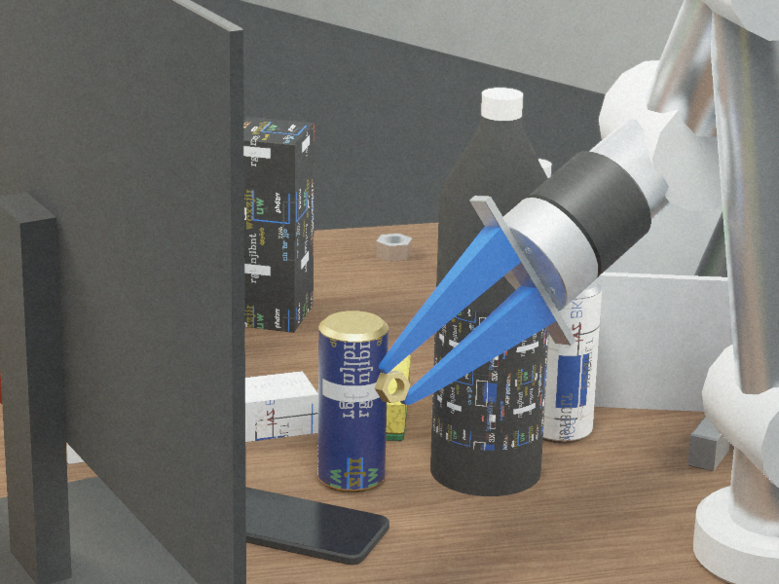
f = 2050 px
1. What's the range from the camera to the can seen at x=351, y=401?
5.1 ft
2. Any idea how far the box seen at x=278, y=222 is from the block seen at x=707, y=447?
1.5 ft
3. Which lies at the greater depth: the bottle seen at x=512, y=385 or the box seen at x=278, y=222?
the box
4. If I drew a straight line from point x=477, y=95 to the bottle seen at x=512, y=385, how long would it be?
10.5 ft
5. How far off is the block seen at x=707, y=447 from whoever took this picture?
5.3 ft
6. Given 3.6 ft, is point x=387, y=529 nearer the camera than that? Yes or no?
no
